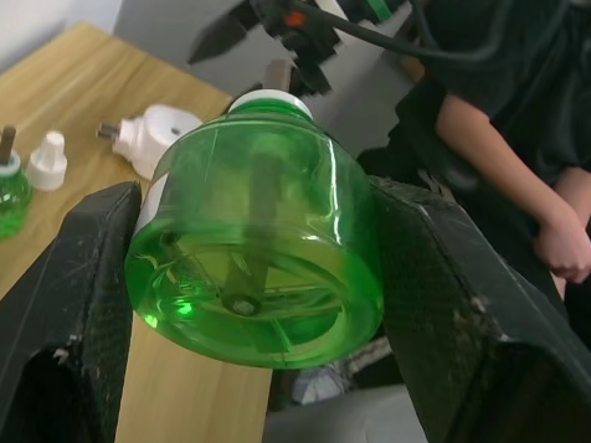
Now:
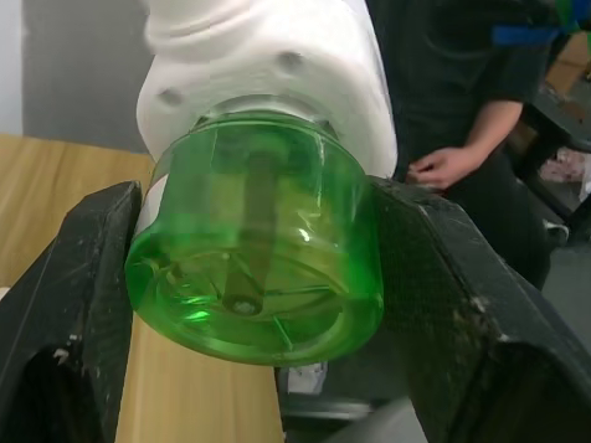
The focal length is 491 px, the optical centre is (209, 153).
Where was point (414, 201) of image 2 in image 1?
on the gripper
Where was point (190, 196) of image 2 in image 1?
on the gripper
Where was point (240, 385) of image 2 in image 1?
hidden
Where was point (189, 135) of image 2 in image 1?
moved
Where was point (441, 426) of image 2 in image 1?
on the gripper
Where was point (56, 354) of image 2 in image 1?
on the gripper
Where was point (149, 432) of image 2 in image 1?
hidden
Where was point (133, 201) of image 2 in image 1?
on the gripper
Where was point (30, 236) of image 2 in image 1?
[91, 113]
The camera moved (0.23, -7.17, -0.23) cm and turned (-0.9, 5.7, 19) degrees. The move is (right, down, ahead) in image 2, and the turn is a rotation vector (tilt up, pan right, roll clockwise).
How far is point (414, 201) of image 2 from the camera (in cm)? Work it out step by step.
In image 1: it moves with the camera, so can't triangulate
Depth ≈ 7.8 cm
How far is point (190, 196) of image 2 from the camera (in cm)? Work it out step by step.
In image 1: it moves with the camera, so can't triangulate
Depth ≈ 8.1 cm
